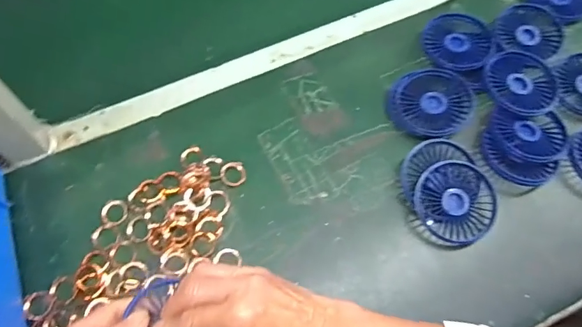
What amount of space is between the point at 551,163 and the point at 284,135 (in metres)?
0.30

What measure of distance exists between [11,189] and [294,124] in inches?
13.00

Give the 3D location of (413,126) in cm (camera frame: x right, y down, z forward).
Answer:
(14.4, -4.3, 52.7)

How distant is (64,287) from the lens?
1.524 feet

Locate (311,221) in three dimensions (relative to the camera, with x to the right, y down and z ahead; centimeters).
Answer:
(2.2, 6.4, 49.5)

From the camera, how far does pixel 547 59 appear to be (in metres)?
0.56

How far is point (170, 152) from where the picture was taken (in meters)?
0.52

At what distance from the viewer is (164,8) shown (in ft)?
2.55

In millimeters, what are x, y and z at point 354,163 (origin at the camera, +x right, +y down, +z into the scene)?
(74, 0, 522)

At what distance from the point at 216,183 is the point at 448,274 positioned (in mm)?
269

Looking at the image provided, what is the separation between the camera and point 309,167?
0.52 m

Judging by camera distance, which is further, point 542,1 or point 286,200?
point 542,1

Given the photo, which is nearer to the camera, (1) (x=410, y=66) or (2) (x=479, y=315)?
(2) (x=479, y=315)

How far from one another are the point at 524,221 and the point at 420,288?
14.0 centimetres

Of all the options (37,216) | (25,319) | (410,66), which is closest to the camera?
(25,319)

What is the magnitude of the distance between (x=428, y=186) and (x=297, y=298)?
215 millimetres

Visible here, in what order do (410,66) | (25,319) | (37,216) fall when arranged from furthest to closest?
(410,66) → (37,216) → (25,319)

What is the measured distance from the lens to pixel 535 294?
465 mm

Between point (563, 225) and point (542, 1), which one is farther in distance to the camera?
point (542, 1)

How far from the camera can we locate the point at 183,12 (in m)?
0.79

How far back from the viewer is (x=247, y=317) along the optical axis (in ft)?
1.05

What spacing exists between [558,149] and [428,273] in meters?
0.20

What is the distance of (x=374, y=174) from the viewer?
51.5 cm
